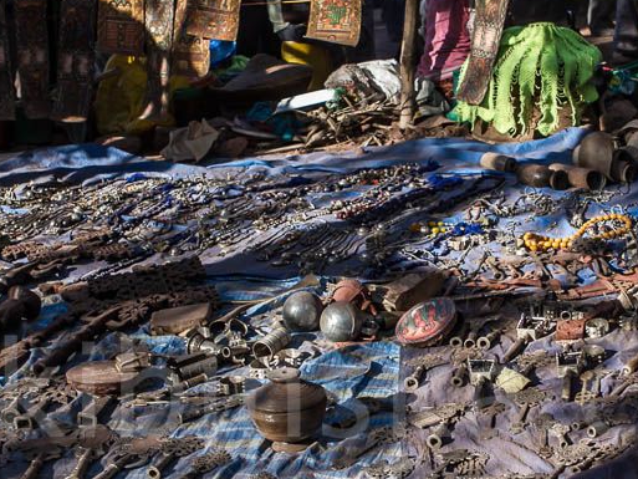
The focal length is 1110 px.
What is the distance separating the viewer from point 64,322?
6518 millimetres

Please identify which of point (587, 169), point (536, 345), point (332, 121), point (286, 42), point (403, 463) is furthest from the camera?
point (286, 42)

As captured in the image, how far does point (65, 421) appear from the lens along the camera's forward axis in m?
5.52

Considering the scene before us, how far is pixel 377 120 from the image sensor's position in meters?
10.5

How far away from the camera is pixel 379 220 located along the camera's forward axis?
798 cm

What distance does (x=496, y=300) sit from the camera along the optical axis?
21.1 feet

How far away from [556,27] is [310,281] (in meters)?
4.08

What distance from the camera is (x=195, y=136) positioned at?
33.6 ft

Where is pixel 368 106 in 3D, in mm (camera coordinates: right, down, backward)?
(475, -1268, -10515)

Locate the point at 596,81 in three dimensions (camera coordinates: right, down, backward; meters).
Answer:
(2.46, -1.40, -9.68)

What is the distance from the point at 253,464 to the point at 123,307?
6.36 ft

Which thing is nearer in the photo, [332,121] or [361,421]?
[361,421]

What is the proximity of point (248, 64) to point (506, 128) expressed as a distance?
356 centimetres

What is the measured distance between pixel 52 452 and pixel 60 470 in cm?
15

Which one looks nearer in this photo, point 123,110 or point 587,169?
point 587,169

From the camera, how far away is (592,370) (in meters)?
5.63

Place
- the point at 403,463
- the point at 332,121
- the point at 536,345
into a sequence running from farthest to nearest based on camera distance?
the point at 332,121
the point at 536,345
the point at 403,463

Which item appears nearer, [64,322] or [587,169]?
[64,322]

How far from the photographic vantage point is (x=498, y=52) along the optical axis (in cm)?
942

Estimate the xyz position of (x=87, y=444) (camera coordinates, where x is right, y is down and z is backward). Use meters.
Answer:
(-1.07, 0.95, -5.24)

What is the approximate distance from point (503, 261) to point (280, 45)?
7071 mm

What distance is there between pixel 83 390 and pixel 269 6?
7885mm

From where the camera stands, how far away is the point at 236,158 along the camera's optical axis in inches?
401
